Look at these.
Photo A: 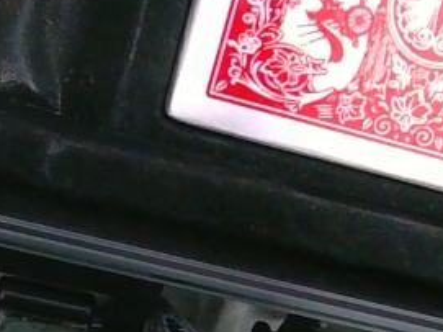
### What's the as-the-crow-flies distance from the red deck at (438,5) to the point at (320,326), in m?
approx. 0.070 metres

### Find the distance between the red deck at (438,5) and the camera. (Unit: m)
approx. 0.144 metres

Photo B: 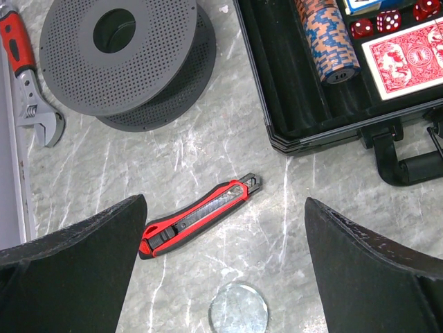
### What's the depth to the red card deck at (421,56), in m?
approx. 0.278 metres

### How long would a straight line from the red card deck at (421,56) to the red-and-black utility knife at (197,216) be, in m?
approx. 0.279 metres

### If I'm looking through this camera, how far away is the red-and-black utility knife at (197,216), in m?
approx. 0.331 metres

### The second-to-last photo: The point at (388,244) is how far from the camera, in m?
approx. 0.146 metres

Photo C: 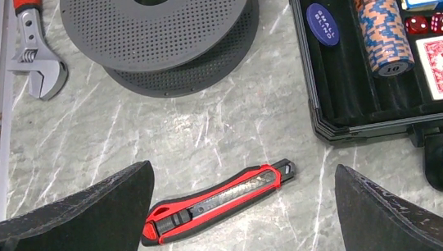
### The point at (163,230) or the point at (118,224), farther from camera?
the point at (163,230)

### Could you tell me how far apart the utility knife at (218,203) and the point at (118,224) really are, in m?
approx. 0.230 metres

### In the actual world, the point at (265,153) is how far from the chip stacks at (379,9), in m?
approx. 0.178 metres

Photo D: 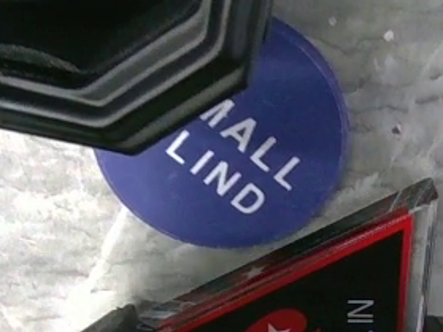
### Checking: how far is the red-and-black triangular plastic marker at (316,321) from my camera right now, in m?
approx. 0.141 metres

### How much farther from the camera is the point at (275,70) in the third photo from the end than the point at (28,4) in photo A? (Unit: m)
0.200 metres

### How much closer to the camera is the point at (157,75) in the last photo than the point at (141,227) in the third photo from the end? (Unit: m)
0.070 metres

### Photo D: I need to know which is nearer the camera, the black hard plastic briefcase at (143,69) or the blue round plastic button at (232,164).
the black hard plastic briefcase

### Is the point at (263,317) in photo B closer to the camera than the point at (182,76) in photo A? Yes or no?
no

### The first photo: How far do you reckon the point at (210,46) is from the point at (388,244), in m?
approx. 0.052 metres

